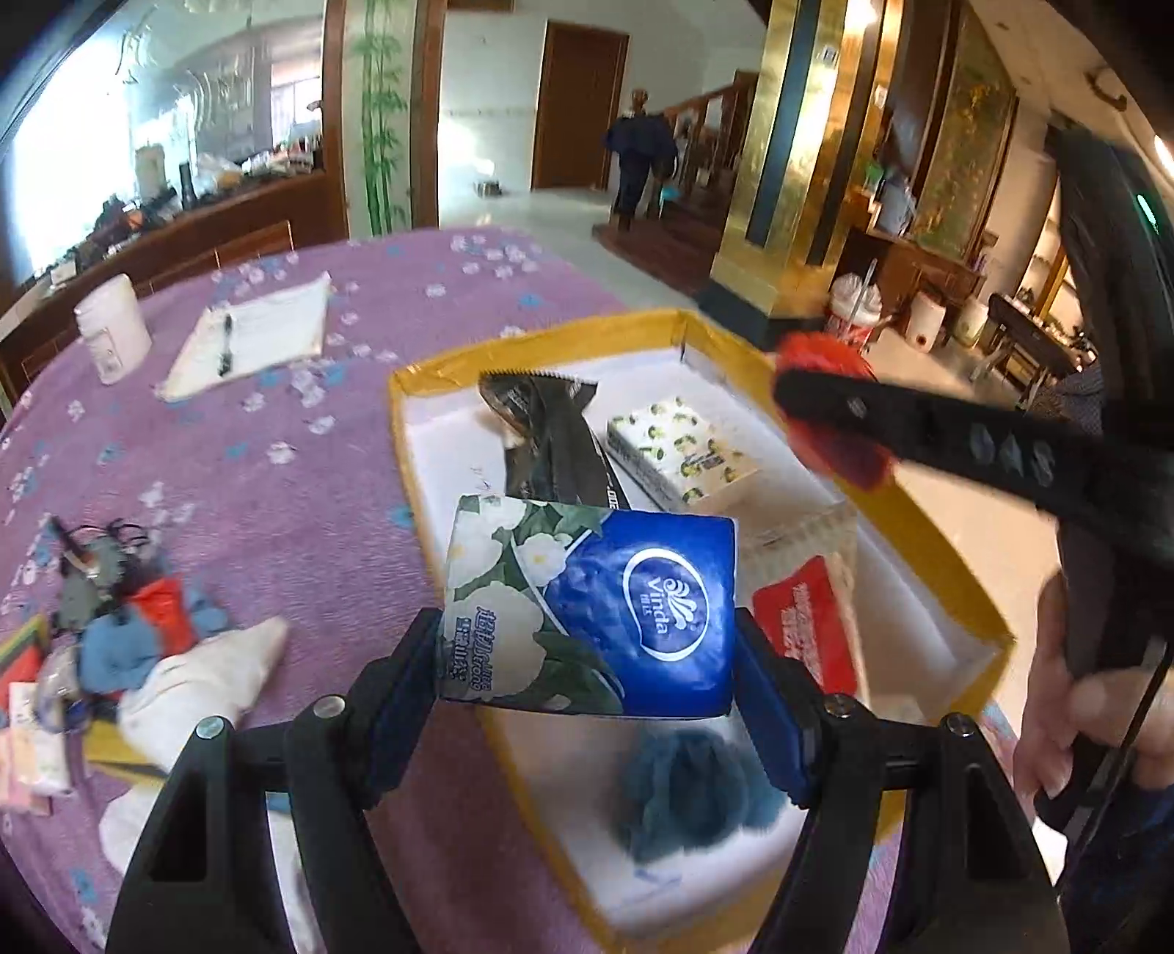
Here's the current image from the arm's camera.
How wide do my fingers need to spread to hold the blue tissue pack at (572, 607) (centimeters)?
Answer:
Close to 5.1cm.
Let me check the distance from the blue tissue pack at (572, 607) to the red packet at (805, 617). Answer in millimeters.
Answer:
It comes to 114mm.
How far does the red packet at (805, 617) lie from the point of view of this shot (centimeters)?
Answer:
Close to 16.4cm.
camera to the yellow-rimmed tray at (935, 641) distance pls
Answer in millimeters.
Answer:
Approximately 187mm.
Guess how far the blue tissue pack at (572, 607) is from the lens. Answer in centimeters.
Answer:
It's roughly 10.3cm from the lens.
